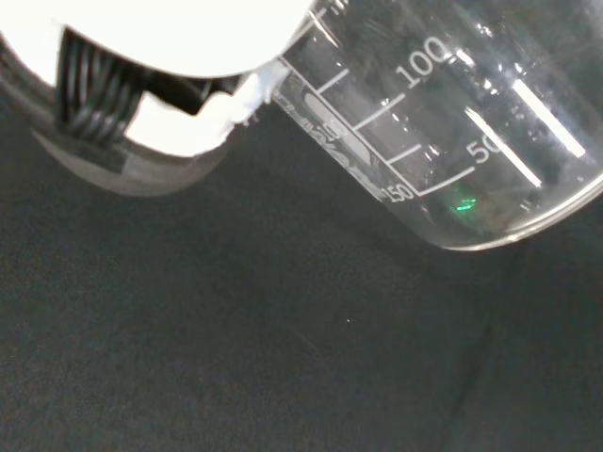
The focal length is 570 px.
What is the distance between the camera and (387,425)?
0.288 meters

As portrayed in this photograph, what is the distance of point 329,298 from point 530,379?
13.4 cm

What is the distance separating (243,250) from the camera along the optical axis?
25.8 centimetres

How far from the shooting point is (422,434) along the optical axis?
0.972 ft

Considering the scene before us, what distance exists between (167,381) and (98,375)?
28mm

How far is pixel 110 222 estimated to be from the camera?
23.6 cm

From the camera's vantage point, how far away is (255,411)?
26.2cm

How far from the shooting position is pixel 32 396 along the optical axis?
226mm

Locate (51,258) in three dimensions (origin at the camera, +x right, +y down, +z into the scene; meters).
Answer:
(-0.099, 0.012, 0.228)

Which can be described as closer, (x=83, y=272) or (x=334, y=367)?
(x=83, y=272)

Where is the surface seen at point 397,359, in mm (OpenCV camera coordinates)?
(47, 67, 290)

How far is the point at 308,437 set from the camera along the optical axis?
272 mm

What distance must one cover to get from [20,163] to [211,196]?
0.075 m

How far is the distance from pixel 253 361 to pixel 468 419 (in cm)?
12.6

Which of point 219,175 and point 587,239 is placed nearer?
point 219,175

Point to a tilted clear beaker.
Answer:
(451,131)

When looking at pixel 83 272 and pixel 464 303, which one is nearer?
pixel 83 272

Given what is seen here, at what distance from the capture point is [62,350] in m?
0.231
